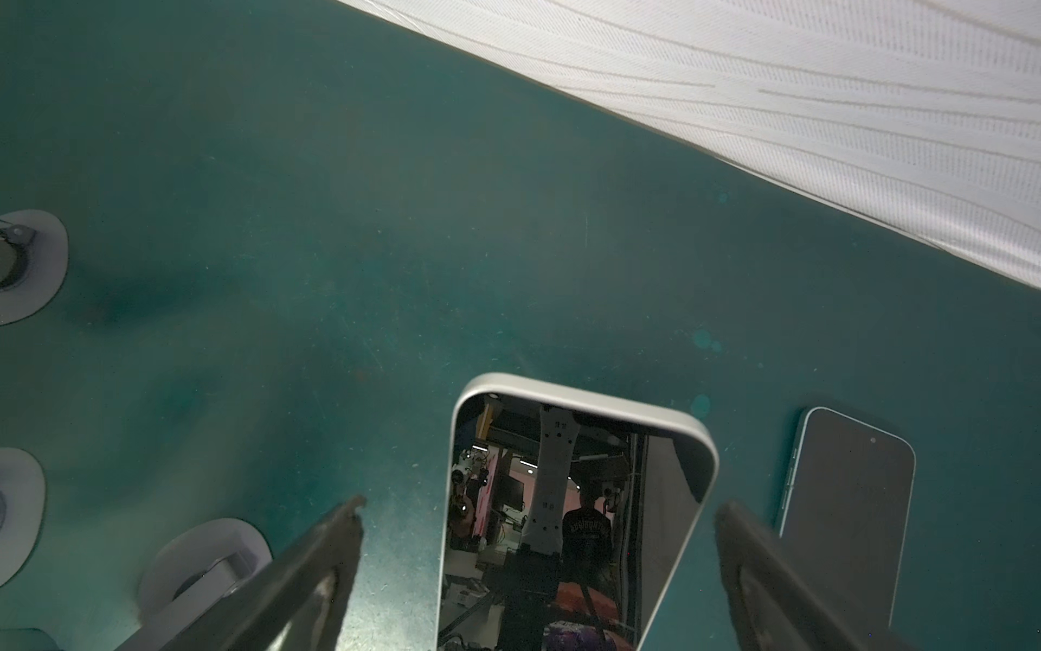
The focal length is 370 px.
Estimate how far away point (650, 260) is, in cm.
27.4
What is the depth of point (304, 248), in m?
0.273
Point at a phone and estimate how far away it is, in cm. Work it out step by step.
Position in the image: (851, 473)
Edge pixels: (781, 504), (906, 524)
Span in pixels = √((906 - 781)² + (524 - 504)²) = 127 px
Real span ≈ 7.6 cm
Distance = focal length · real span / span in pixels = 370 · 7.6 / 127 = 22.1 cm
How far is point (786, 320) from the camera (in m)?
0.265
